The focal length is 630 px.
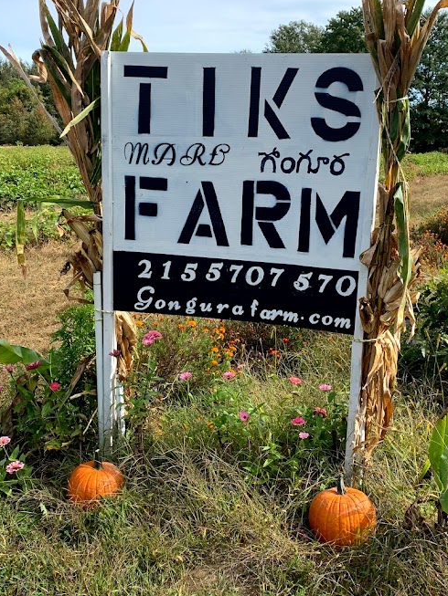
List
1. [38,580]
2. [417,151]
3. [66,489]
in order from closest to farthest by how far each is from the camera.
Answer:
[38,580] < [66,489] < [417,151]

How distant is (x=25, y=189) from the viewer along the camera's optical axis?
580 inches

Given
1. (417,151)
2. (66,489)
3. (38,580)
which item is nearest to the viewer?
(38,580)

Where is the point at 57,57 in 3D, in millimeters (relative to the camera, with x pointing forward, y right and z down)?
(3174, -866, -1249)

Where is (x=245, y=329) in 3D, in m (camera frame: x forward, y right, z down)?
(4.94, 0.17, 0.25)

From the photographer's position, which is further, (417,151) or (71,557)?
(417,151)

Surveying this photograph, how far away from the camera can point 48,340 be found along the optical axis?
5.34 meters

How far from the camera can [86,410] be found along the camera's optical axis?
361 centimetres

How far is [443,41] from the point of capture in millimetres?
54362

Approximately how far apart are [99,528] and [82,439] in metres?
0.74

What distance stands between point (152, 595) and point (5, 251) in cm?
727

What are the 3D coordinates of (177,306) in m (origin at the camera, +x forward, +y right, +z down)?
(3.26, -0.24, 0.04)

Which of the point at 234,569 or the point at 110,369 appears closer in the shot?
the point at 234,569

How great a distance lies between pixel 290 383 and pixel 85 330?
1326mm

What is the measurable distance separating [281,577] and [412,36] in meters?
2.33

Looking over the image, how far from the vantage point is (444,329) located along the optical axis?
4228 mm

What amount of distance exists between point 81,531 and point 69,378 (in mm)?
1045

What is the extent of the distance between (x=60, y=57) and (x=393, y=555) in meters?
2.83

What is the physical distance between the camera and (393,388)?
10.5 feet

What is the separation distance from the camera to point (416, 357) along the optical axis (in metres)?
4.27

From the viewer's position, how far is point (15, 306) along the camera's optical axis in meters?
6.40

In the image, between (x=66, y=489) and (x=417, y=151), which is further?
(x=417, y=151)

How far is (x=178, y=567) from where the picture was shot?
8.61 ft
